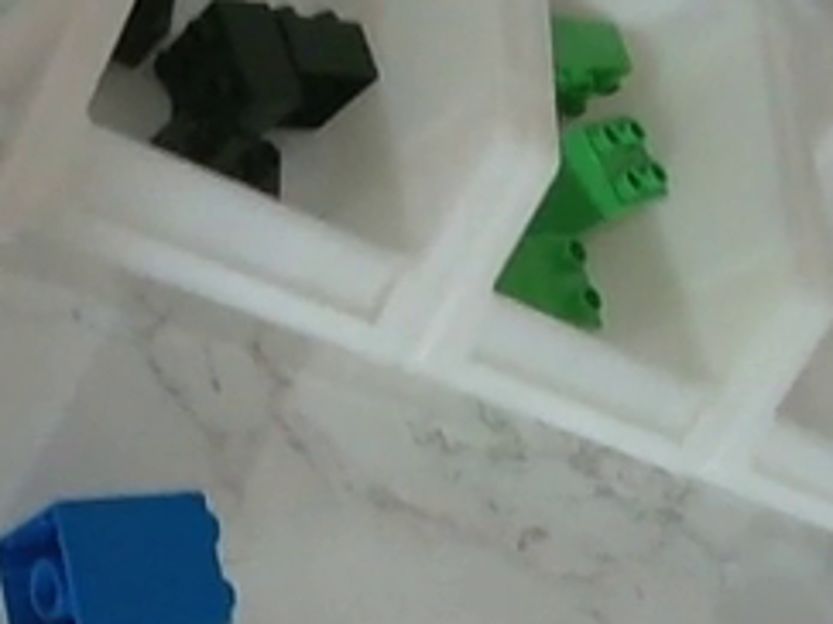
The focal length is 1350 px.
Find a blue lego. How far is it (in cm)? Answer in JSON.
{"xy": [114, 588], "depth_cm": 28.3}
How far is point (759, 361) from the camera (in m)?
0.410
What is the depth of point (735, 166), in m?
0.438
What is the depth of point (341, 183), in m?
0.391
